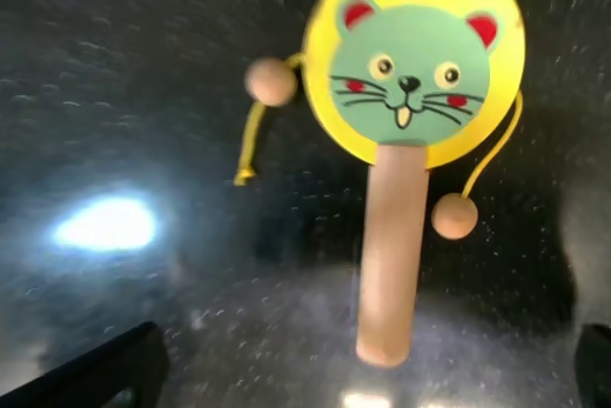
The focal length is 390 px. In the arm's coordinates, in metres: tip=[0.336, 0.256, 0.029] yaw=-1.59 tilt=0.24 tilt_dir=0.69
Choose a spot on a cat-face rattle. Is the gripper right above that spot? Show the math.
Cat-face rattle: at (409, 62)
Spot straight below the gripper: (355, 297)
Error right in the image ≈ 0.012 m
Error up in the image ≈ 0.066 m
Image right, in the arm's axes = (cos(yaw), sin(yaw)) = (cos(-1.59), sin(-1.59)) = (-0.019, -1.000)
Image up, in the arm's axes = (-sin(yaw), cos(yaw)) = (1.000, -0.019)
Move = error right * image right + error up * image up = 0.012 * (-0.019, -1.000) + 0.066 * (1.000, -0.019) = (0.066, -0.013) m
Target = tip + move = (0.336, 0.256) + (0.066, -0.013) = (0.402, 0.243) m
Length of the move = sqrt(0.066^2 + (-0.013)^2) = 0.067 m
Lined up (within 0.02 m)? 0.067 >= 0.02, so no
